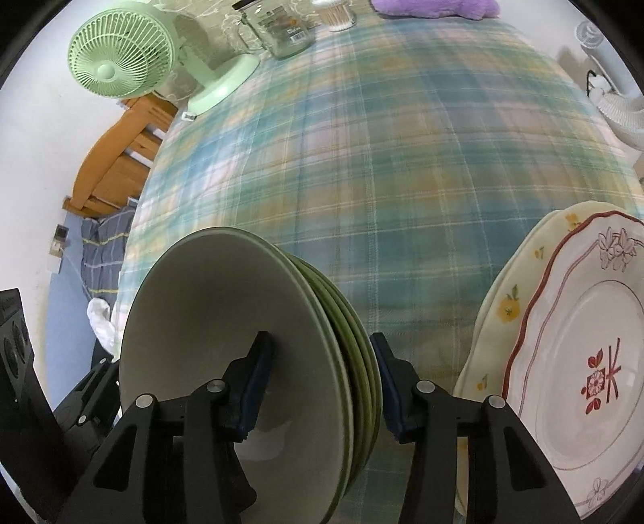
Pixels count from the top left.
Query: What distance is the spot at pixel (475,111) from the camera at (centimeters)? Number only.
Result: 14.8
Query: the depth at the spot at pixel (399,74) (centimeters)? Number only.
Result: 18.9
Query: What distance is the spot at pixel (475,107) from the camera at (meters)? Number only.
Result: 0.148
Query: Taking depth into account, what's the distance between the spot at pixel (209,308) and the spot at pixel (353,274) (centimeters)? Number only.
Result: 9.2
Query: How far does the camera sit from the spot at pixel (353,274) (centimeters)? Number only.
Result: 16.2
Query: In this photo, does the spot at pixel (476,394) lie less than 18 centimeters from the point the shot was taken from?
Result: Yes
